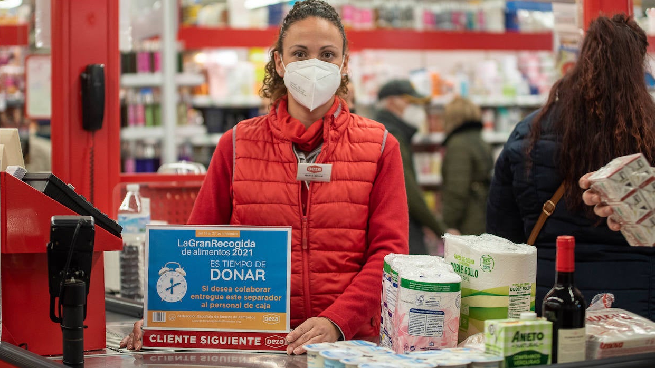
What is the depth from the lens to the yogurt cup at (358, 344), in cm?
169.3
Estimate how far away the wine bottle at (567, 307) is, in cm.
162.4
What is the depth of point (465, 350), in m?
1.646
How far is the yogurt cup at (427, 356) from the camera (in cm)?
160.5
